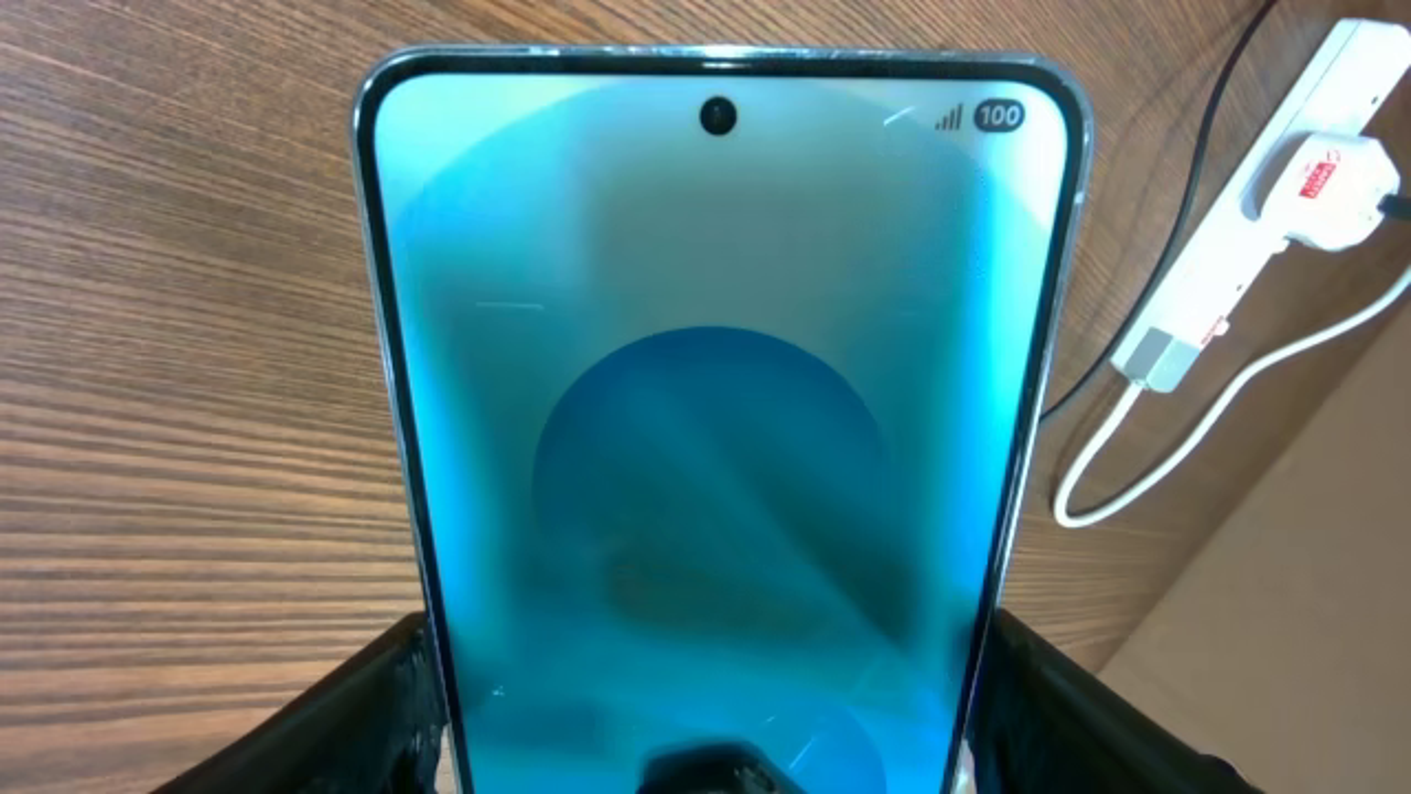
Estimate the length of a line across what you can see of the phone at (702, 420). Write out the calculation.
Physical span ≈ 6.9 cm
Endpoints: (397, 420), (1035, 420)
Span in the image = 1035 − 397 = 638 px
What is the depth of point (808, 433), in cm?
7.8
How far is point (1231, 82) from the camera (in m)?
0.34
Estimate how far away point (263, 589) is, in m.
0.23
